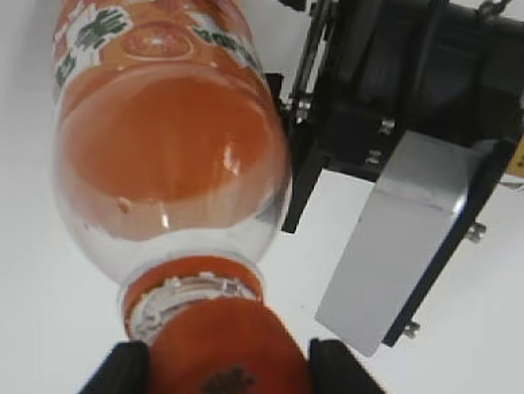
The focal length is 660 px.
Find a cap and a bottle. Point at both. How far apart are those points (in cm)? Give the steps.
Cap: pixel (232, 389), depth ≈ 10.6 cm
Bottle: pixel (169, 149), depth ≈ 14.2 cm
Offset across the image ≈ 4.7 cm
Depth offset = 14.2 - 10.6 = 3.6 cm
Straight-line distance = sqrt(offset across the image^2 + depth offset^2) = sqrt(4.7^2 + 3.6^2) = 5.9 cm
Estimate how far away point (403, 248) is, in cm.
17.4
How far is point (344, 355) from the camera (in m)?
0.111
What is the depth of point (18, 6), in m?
0.307
